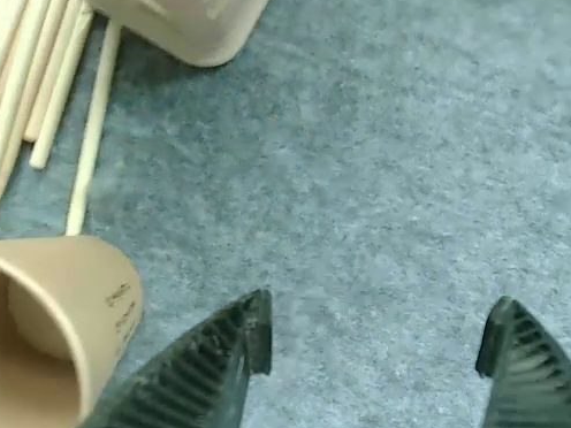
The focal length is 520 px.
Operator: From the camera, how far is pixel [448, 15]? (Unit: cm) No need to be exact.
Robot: 23 cm
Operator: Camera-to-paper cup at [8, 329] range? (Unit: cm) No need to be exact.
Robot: 22 cm
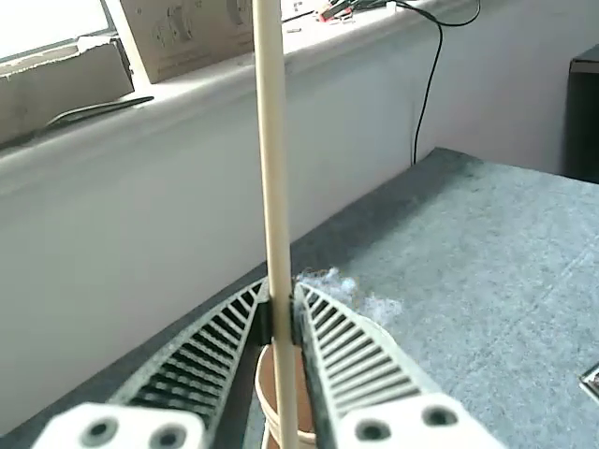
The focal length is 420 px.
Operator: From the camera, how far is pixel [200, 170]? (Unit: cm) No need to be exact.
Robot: 49 cm
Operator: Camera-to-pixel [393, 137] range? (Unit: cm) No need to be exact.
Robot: 69 cm
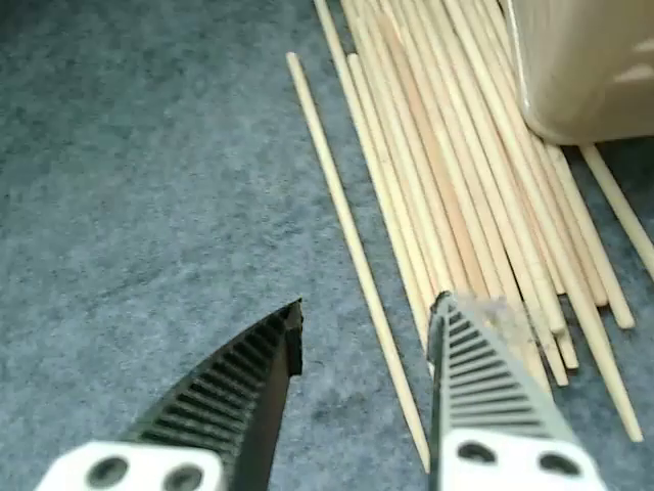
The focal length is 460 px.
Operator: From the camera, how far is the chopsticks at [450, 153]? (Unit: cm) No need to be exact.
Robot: 19 cm
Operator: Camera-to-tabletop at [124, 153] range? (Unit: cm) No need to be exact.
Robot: 25 cm
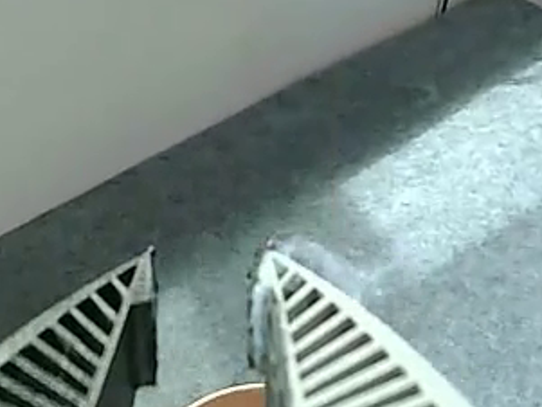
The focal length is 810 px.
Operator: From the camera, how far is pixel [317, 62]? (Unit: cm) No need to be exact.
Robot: 67 cm
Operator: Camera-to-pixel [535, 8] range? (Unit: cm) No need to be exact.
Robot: 74 cm
